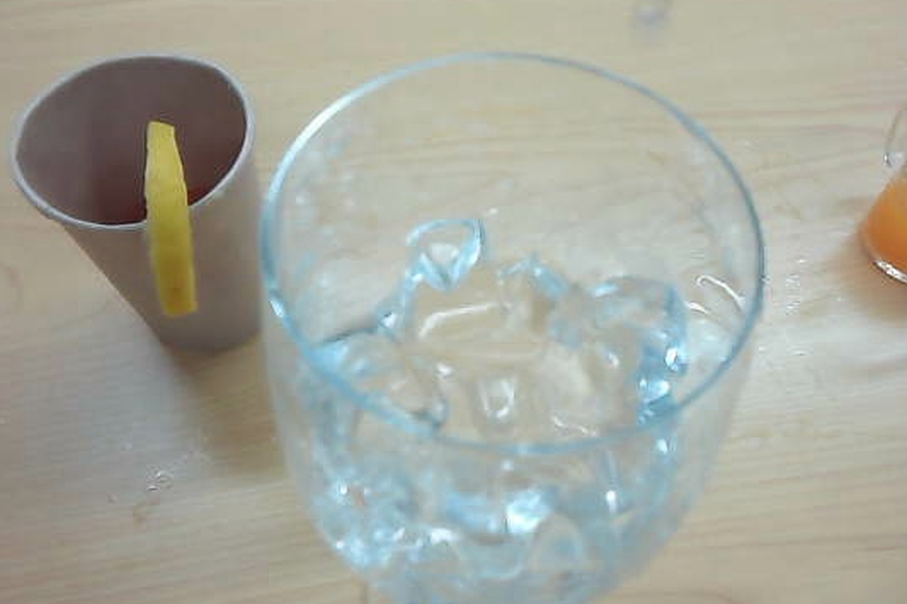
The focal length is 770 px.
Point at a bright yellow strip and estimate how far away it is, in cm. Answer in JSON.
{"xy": [167, 218], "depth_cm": 20.0}
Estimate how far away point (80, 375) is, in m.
0.303
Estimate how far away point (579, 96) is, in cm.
39.9
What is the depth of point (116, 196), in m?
0.294
